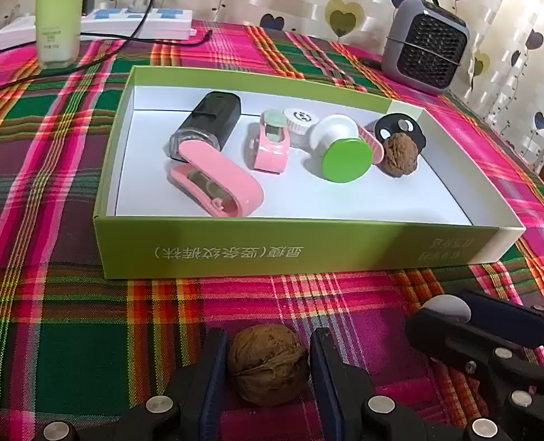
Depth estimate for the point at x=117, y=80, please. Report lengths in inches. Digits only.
10.1

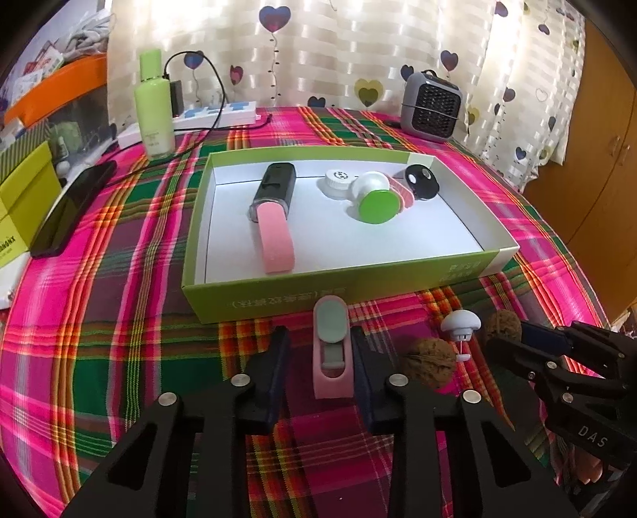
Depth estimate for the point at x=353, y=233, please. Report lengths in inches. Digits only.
7.3

